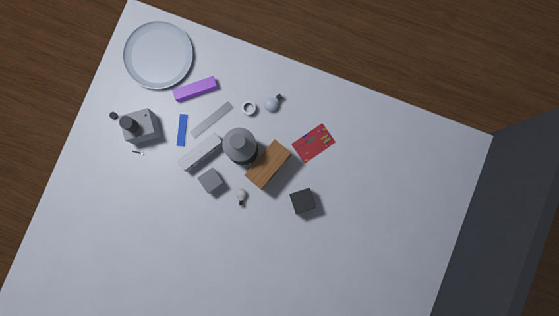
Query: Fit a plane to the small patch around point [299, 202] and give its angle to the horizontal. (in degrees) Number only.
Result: 0
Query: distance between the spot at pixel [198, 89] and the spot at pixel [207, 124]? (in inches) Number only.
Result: 3.2
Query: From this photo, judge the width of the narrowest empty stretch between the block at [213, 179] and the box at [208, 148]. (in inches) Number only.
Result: 1.1
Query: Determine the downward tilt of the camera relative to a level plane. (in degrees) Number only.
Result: 84
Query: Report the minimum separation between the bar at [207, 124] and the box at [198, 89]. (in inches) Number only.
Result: 1.5
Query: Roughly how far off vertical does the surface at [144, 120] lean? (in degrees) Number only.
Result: 90
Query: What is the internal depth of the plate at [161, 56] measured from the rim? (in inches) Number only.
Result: 0.6
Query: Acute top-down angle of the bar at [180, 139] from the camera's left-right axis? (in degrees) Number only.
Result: 85
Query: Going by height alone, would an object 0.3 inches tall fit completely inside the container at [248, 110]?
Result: Yes.
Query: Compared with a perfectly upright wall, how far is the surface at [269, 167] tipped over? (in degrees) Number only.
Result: 90
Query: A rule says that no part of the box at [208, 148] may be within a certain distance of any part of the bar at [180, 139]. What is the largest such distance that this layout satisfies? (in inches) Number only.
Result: 0.9
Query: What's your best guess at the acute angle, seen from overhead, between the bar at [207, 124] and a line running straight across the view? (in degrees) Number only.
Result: 39
